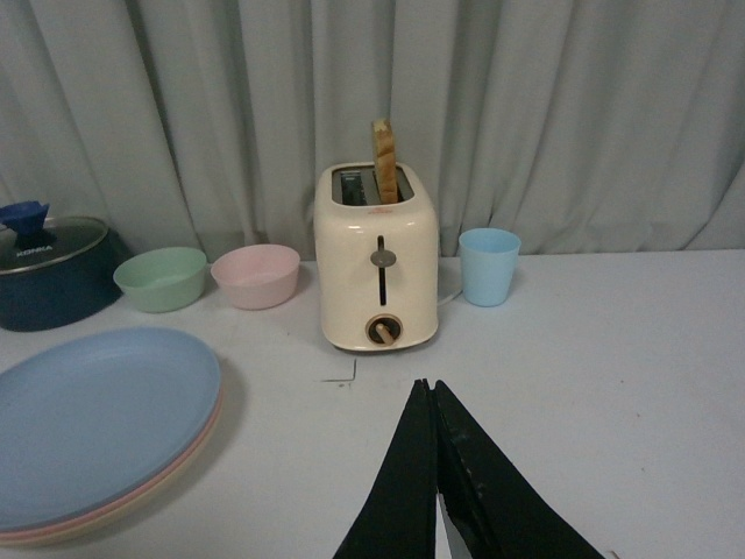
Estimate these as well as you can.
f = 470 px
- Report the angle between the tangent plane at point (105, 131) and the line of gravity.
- 4°
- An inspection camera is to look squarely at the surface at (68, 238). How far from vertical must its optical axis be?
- 1°
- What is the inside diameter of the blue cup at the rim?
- 70 mm
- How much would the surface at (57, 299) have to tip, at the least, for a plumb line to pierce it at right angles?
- 86°
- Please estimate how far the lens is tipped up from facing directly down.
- 60°
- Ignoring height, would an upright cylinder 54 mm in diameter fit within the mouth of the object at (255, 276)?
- Yes
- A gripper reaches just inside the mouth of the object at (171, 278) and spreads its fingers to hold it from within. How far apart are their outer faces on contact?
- 105 mm
